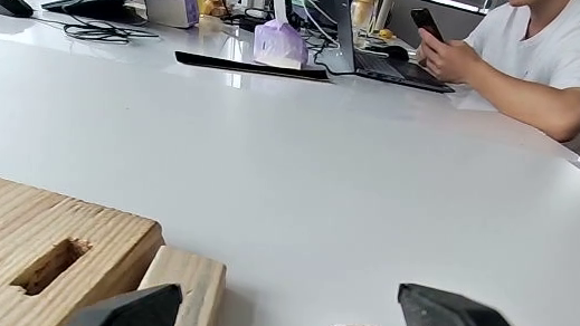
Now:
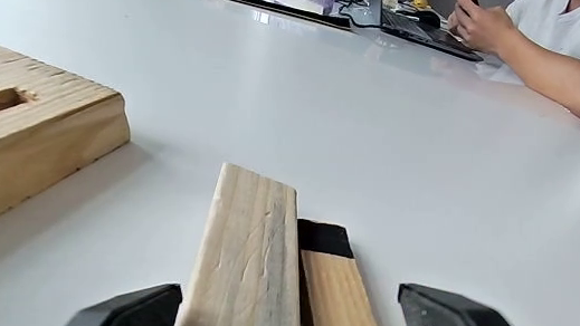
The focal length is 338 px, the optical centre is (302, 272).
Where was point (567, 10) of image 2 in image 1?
[526, 37]
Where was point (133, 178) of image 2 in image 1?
hidden
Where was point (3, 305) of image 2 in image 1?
out of view
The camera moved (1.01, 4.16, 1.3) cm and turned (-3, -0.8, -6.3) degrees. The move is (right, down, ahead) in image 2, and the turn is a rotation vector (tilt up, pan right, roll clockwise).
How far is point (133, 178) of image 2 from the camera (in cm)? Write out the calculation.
Same point in image 1: hidden, so can't triangulate
Estimated depth: about 16.9 cm
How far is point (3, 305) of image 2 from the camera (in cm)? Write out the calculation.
Same point in image 1: out of view, so can't triangulate
Estimated depth: about 11.1 cm
